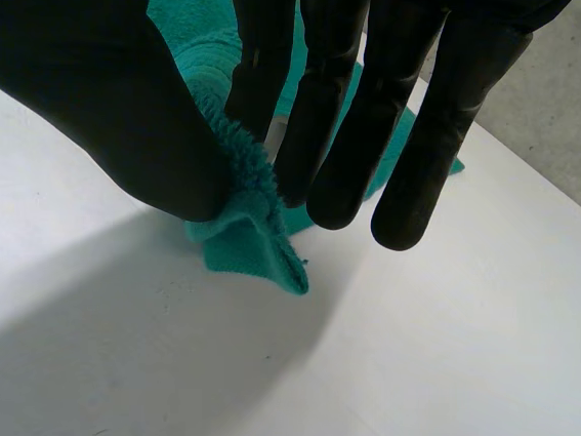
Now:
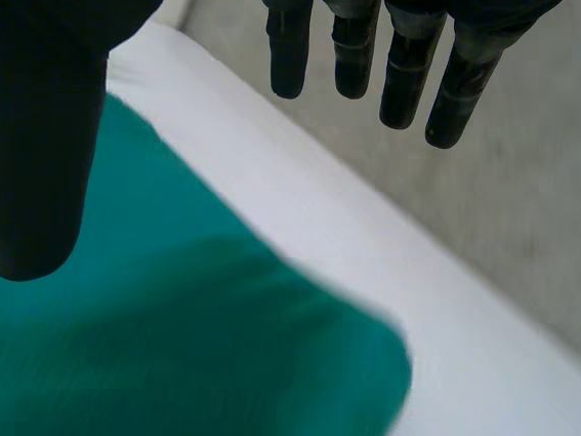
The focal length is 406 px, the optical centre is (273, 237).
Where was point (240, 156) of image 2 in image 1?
out of view
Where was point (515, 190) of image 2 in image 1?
out of view
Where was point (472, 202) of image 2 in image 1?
out of view
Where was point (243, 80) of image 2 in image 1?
out of view
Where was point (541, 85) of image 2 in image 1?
out of view
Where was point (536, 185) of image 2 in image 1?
out of view
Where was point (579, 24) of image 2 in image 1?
out of view
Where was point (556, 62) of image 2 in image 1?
out of view
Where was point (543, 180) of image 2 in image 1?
out of view
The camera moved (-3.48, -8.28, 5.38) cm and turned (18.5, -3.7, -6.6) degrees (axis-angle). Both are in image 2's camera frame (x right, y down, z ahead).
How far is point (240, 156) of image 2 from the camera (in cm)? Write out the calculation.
Match in image 1: out of view, so can't triangulate
Depth ~ 48.2 cm
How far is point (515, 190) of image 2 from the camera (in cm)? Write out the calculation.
Match in image 1: out of view, so can't triangulate
Depth ~ 53.0 cm
